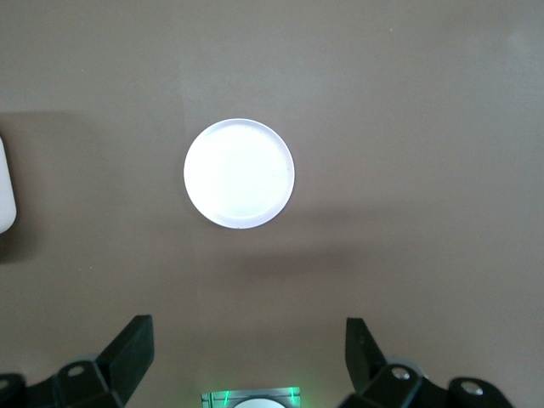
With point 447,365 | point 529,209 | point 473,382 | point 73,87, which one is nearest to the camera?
point 473,382

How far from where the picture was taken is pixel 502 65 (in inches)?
21.38

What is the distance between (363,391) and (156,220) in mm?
544

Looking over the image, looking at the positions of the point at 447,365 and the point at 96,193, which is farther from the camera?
the point at 447,365

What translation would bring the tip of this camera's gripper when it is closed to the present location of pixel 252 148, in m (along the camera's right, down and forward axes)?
(-0.027, -0.157, 0.397)

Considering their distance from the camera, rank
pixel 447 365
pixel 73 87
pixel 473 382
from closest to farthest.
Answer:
pixel 473 382
pixel 73 87
pixel 447 365

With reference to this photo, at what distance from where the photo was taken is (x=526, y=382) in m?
0.657

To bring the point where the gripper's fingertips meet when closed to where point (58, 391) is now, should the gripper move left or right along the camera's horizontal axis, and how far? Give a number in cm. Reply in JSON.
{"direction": "left", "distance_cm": 5.3}

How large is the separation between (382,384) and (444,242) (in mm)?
574

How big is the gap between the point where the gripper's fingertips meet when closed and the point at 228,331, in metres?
0.503

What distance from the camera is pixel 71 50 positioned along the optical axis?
529 mm

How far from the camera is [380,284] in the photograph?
613 millimetres

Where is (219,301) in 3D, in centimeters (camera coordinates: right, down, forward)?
(-10.2, 18.0, 61.5)

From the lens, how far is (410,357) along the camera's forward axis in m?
0.643

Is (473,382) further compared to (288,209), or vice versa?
(288,209)

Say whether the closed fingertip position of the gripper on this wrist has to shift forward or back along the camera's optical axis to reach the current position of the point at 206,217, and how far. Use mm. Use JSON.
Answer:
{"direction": "forward", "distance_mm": 403}

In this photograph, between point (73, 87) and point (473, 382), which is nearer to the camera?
point (473, 382)

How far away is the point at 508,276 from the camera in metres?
0.614

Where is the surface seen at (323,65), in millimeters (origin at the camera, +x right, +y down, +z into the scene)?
(81, -230, 540)

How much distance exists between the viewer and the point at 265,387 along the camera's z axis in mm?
650

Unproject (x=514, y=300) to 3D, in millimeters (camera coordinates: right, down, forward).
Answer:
(460, 182, 623)

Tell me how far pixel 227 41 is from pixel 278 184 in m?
0.247

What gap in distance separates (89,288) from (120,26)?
1.510 feet

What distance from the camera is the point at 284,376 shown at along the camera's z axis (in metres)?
0.646

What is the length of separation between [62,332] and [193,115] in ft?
1.584

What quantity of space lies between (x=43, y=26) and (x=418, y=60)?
61.0 cm

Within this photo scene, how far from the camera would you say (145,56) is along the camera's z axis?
20.98 inches
